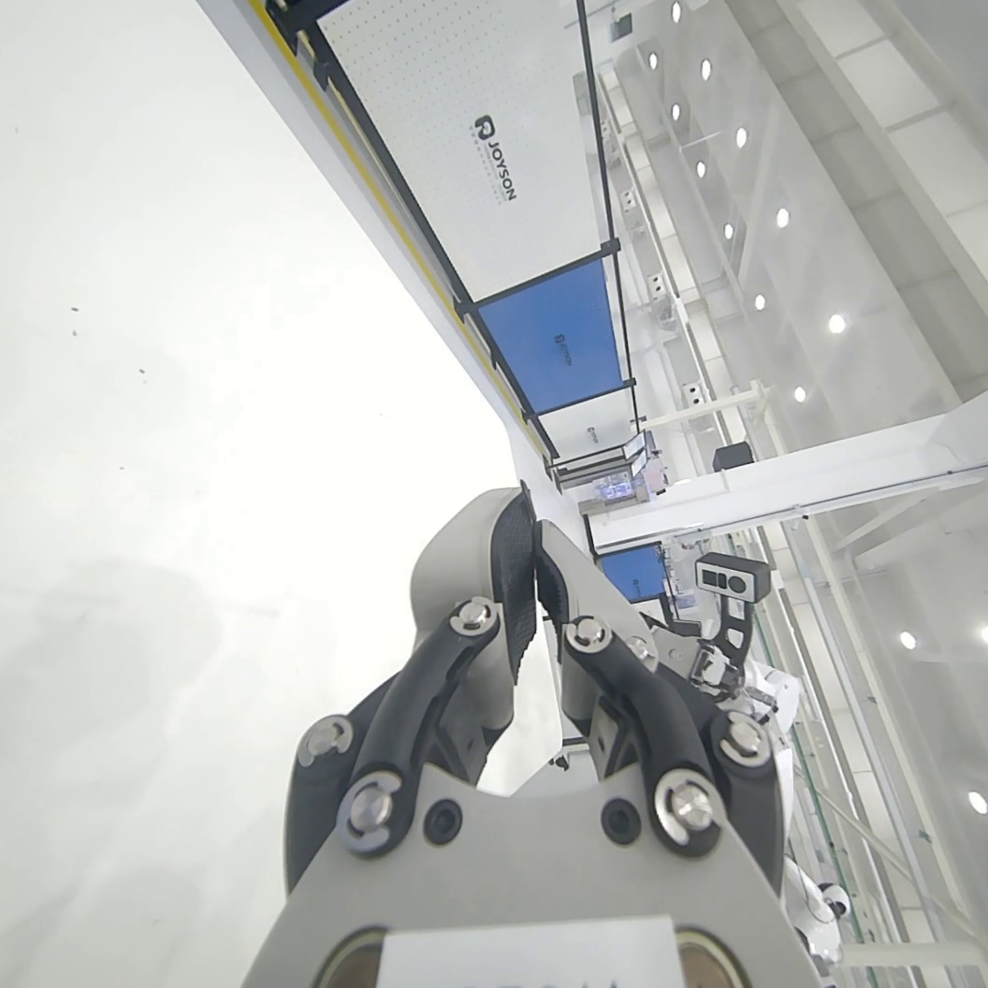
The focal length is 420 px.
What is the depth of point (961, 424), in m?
2.743
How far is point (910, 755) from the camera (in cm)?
357.3
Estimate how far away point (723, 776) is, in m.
0.065
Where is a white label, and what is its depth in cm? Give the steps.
Location: (599, 951)
Endpoints: (383, 952), (676, 952)
Size in the image = 676 - 383 = 293 px
Actual size ≈ 3.2 cm
Distance from the camera = focal length * actual size / size in the image = 420 * 3.2 / 293 = 4.6 cm
